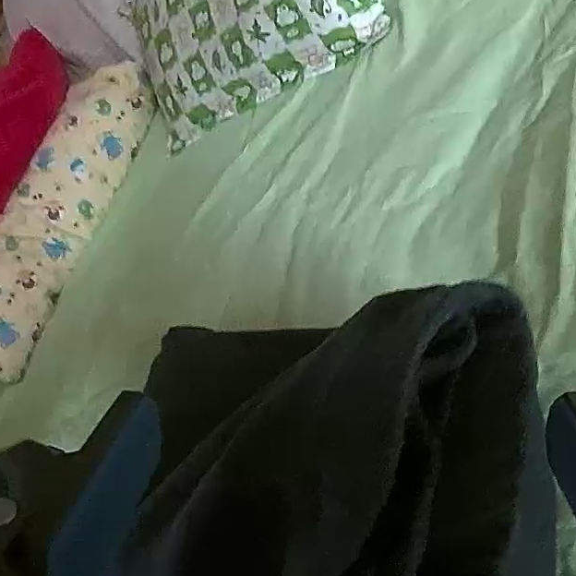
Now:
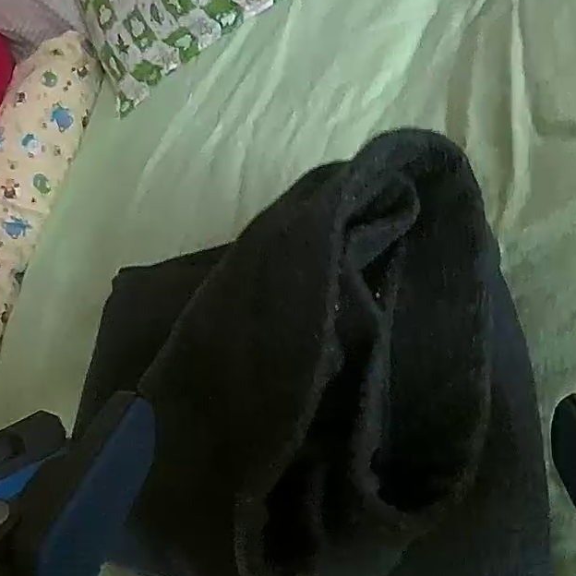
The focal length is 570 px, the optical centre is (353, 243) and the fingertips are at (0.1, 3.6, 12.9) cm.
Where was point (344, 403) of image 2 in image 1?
[396, 518]
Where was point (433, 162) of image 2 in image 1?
[494, 307]
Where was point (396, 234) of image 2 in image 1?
[453, 364]
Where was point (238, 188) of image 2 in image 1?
[288, 256]
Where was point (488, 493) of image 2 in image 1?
out of view
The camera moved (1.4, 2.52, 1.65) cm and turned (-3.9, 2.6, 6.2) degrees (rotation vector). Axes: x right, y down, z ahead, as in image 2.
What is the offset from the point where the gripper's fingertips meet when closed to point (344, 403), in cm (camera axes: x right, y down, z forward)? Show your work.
Match in image 1: (396, 518)
Lens distortion: too large to triangulate
Depth by eye ≈ 13.7 cm
Right of the camera ≈ -0.2 cm
Down from the camera ≈ 4.0 cm
Offset = (right, down, depth) - fingertips = (-0.2, 4.0, 13.7) - (0.1, 3.6, 12.9) = (-0.3, 0.4, 0.8) cm
Would closing now pinch that exact spot? maybe
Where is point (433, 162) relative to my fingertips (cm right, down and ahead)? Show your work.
Match in image 1: (494, 307)
Lens distortion: small
Corrected for the turn = (494, 307) rotated by (3.9, -2.6, -6.2) degrees = (470, 254)
Disparity in y = 254 - 162 = 92 px
Pixels from centre = 254 - 243 = 11 px
Depth = (focal length × move down - pixels from centre × move ahead) / disparity = (570 × 2.52 - 11 × 1.65) / 92 = (1436.4 - 18.15) / 92 = 1418.25 / 92 = 15.4 cm
Right of the camera = (x - centre x) × depth / focal length = (433 - 353) × 15.4 / 570 = 2.2 cm
Down from the camera = (y - centre y) × depth / focal length = (162 - 243) × 15.4 / 570 = -2.2 cm
Offset = (right, down, depth) - fingertips = (2.2, -2.2, 15.4) - (0.1, 3.6, 12.9) = (2.1, -5.8, 2.5) cm
Would closing now pinch that exact spot? no
